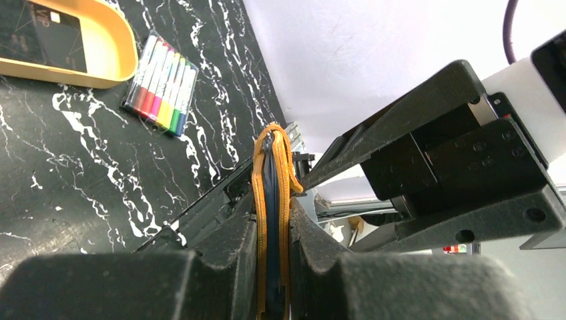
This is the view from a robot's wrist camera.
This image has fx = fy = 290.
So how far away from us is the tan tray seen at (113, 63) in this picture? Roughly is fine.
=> about 389 mm
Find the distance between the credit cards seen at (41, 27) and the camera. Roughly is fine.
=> about 323 mm
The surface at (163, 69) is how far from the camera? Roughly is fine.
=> about 458 mm
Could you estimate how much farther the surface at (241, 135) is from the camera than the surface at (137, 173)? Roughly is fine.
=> about 226 mm
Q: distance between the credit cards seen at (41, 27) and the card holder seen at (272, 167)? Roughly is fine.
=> about 376 mm
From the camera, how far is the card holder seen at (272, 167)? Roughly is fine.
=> about 109 mm
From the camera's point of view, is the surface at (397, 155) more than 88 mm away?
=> yes
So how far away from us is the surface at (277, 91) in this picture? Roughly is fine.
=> about 823 mm
